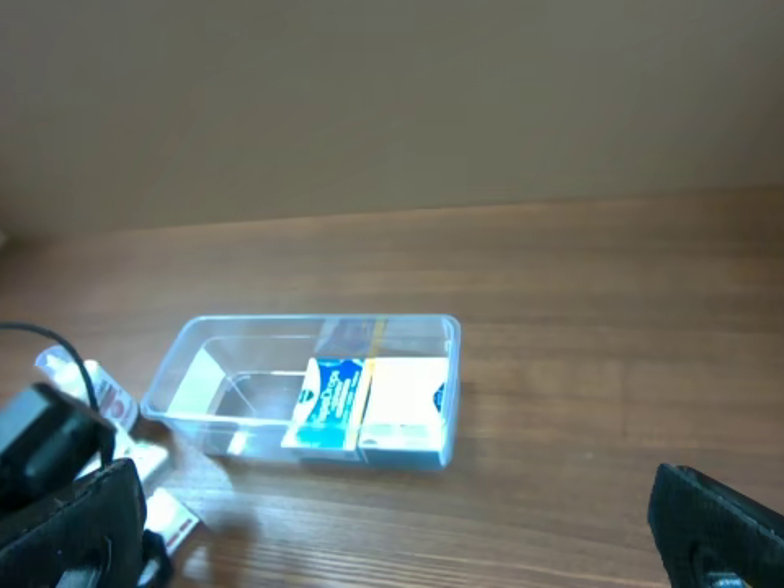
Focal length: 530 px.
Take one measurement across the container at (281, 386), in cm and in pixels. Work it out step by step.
True size ~ 31.6 cm
Edges: (147, 392), (459, 392)
Size in pixels = 459 - 147 = 312 px
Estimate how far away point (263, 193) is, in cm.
85.9
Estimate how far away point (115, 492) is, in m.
0.085
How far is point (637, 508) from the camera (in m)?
0.461
